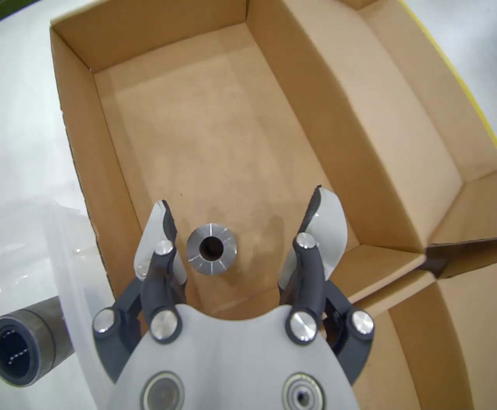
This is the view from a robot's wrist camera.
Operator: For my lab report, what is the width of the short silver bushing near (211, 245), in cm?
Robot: 3.6 centimeters
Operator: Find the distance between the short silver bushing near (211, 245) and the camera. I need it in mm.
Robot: 141 millimeters
